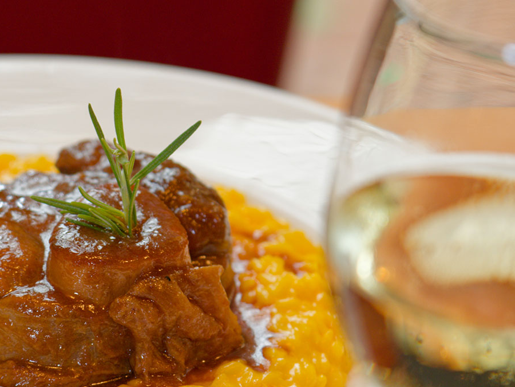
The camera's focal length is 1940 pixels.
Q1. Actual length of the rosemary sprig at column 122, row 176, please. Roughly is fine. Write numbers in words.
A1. Forty-nine millimetres.

